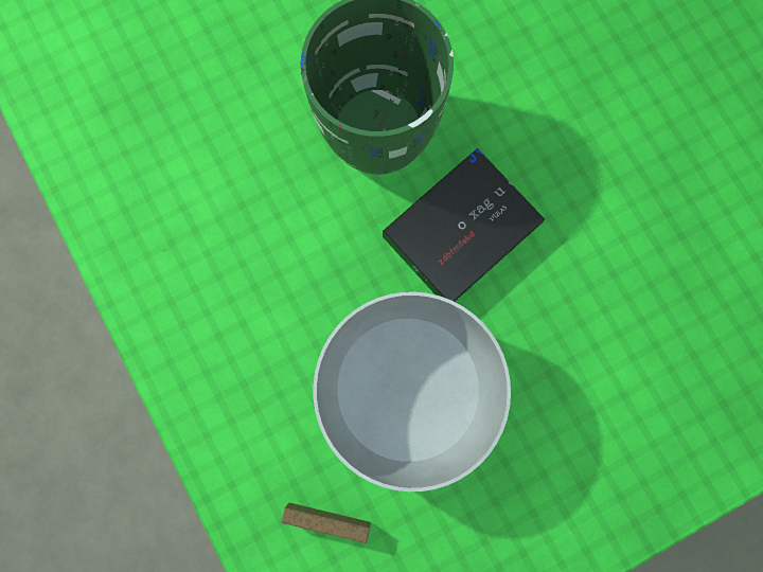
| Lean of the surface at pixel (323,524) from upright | 89° |
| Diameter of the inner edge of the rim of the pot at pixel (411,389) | 10.5 cm |
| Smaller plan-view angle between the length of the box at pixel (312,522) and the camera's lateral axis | 13° |
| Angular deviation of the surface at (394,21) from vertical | 1° |
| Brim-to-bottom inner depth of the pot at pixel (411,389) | 5.7 cm |
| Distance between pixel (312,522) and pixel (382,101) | 27.6 cm |
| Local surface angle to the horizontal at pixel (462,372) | 0° |
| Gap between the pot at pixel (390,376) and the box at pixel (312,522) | 3.5 cm |
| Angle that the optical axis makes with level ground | 82° |
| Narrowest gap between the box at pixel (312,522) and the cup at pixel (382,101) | 21.3 cm |
